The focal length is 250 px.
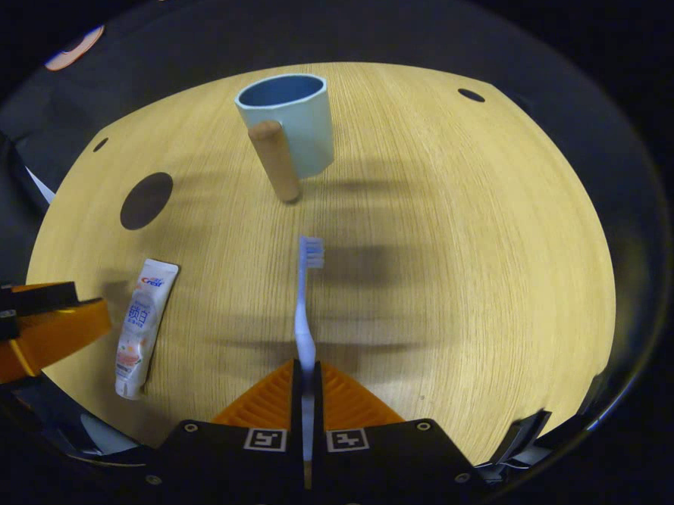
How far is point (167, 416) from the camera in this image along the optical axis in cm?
12.7

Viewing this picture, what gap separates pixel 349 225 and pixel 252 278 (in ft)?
0.294

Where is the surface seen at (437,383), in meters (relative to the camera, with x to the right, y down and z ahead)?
(0.077, 0.105, 0.141)

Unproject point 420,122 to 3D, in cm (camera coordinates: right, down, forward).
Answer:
(10.7, -17.9, 24.3)

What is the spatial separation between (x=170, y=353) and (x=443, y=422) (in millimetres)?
232

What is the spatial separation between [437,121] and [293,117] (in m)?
0.209

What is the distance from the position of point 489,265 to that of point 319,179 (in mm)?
171

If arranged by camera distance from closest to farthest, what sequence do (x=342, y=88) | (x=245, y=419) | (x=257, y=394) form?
(x=245, y=419) → (x=257, y=394) → (x=342, y=88)

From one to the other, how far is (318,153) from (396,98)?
0.198 metres

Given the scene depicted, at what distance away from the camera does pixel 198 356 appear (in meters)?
0.153

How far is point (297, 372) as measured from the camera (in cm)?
11.9

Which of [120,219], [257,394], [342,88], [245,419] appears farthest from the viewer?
[342,88]

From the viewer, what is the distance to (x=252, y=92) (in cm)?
14.9

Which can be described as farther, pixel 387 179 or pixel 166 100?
pixel 166 100

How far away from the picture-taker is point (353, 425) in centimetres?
7.2

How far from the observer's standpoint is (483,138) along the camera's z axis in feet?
0.771

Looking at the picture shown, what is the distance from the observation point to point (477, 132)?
9.42 inches

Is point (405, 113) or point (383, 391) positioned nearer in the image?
point (383, 391)

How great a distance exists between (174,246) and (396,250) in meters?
0.198

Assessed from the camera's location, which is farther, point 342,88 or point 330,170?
point 342,88

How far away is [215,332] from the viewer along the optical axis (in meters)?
0.161

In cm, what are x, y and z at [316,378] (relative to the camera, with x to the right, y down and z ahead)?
(-0.9, 7.8, 11.6)

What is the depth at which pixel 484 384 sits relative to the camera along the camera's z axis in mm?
136
